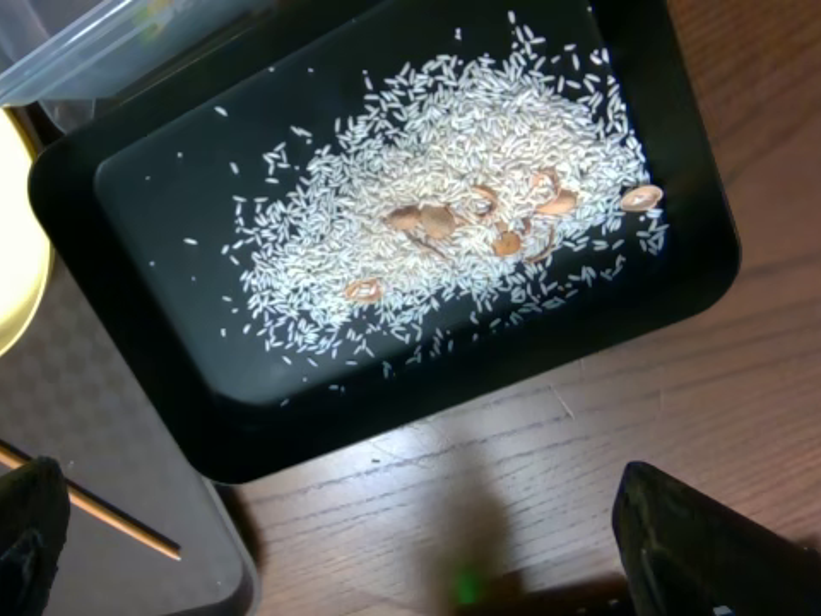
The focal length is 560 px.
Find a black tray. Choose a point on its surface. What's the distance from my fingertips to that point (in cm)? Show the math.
Where the fingertips would meet: at (332, 509), depth ≈ 9.5 cm
Black tray: at (127, 197), depth ≈ 28.4 cm
Ahead = object depth - fingertip depth = 28.4 - 9.5 = 18.9 cm
Right of the fingertips ≈ -10.6 cm
Down from the fingertips ≈ -9.0 cm
Total distance = sqrt(ahead^2 + right^2 + down^2) = sqrt(18.9^2 + (-10.6)^2 + (-9.0)^2) = 23.5 cm
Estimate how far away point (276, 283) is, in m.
0.289
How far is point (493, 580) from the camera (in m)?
0.338
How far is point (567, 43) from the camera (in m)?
0.242
